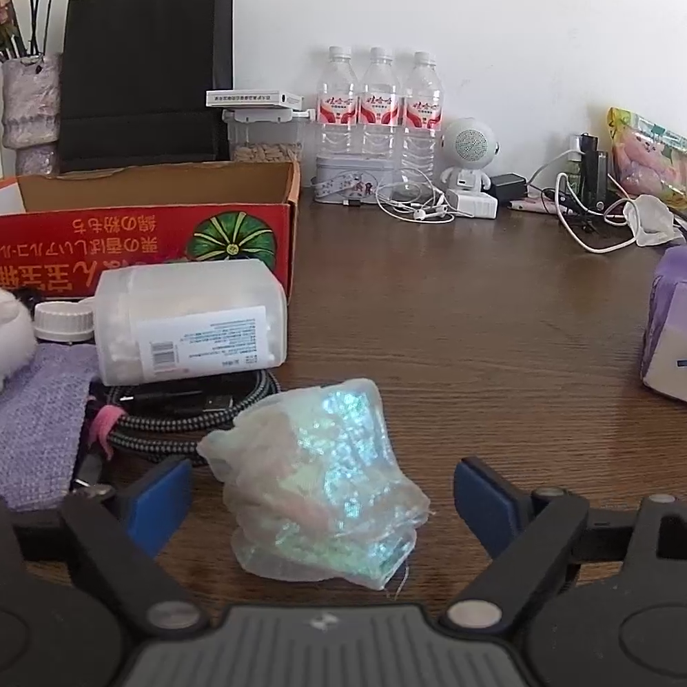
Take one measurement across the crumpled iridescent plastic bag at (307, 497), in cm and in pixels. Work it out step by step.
Physical size ~ 4.9 cm
Opposite edges: (235, 521), (400, 468)
Apparent size = sqrt((400 - 235)**2 + (521 - 468)**2) = 173 px
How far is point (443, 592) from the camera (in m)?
0.15
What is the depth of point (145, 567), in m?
0.07
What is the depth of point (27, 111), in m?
0.62
